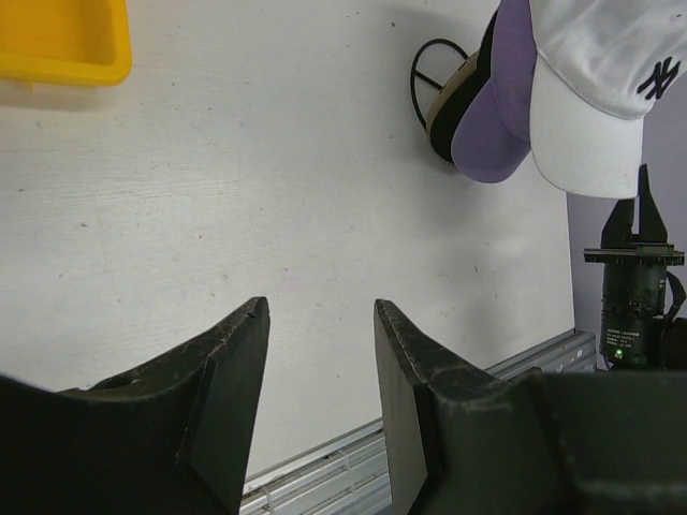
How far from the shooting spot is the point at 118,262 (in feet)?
1.16

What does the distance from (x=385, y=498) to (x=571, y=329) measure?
48.4cm

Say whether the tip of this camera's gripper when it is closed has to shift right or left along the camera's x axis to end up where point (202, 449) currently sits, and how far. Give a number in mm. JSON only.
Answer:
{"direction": "left", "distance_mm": 21}

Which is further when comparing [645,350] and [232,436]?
[645,350]

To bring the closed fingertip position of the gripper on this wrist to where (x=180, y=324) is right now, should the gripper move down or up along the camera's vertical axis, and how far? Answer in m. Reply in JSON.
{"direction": "down", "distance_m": 0.041}

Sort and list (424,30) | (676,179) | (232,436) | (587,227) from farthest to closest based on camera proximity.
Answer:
1. (587,227)
2. (676,179)
3. (424,30)
4. (232,436)

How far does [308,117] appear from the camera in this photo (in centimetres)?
45.5

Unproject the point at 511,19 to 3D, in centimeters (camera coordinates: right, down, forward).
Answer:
(16.4, -22.5, 38.8)

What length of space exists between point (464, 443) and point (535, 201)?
0.74 metres

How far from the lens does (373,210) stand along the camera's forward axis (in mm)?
507

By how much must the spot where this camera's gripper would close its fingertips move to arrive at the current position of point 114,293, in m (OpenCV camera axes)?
(-0.181, 0.010, 0.203)

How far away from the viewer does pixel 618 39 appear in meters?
0.35

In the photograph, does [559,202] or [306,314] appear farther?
[559,202]

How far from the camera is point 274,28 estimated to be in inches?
16.99

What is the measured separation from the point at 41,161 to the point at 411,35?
0.45 metres

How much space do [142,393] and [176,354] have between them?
0.089ft

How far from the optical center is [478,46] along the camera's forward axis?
0.61 meters

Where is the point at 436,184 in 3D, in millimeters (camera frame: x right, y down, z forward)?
(136, -105, 568)

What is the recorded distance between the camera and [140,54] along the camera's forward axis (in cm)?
36.1

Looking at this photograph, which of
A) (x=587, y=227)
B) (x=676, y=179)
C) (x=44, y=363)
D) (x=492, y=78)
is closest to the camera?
(x=44, y=363)

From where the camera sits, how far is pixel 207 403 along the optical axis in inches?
3.33

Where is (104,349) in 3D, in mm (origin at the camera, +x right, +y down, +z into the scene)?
(-192, 73, 348)

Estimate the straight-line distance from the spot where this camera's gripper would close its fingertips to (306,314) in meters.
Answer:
0.31

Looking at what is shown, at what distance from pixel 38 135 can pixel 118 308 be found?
148 mm

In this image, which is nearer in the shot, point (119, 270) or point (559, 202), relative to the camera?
point (119, 270)

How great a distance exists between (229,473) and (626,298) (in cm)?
48.2

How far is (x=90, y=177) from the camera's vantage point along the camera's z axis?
1.120 ft
